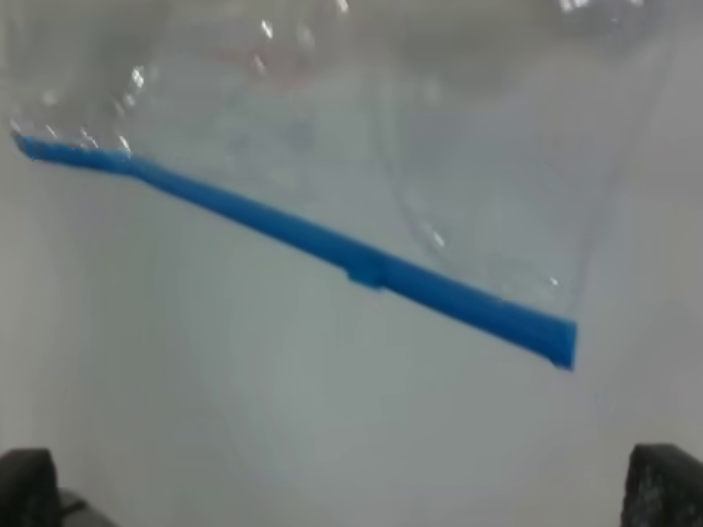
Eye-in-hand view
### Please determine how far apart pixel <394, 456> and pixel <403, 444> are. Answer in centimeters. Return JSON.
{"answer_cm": 0.8}

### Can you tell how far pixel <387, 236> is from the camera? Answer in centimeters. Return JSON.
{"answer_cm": 34.9}

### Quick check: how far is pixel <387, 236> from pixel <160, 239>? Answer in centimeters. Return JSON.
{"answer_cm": 16.6}

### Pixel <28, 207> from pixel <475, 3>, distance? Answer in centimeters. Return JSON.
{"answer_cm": 37.5}

